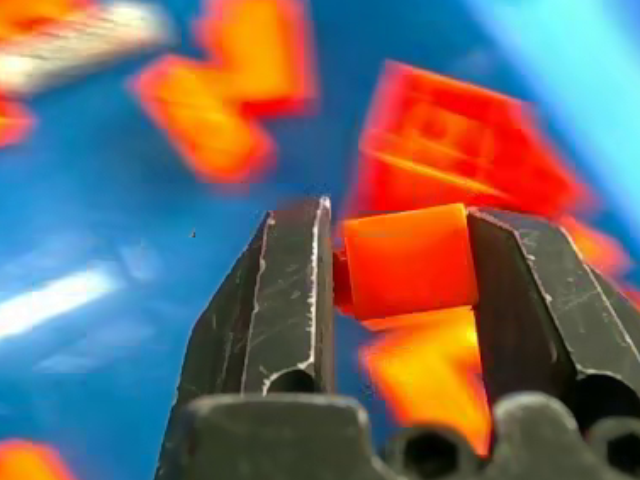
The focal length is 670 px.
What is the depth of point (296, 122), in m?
0.183
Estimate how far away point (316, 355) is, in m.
0.067
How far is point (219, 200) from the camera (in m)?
0.176
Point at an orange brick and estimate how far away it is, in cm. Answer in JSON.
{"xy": [408, 258], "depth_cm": 10.5}
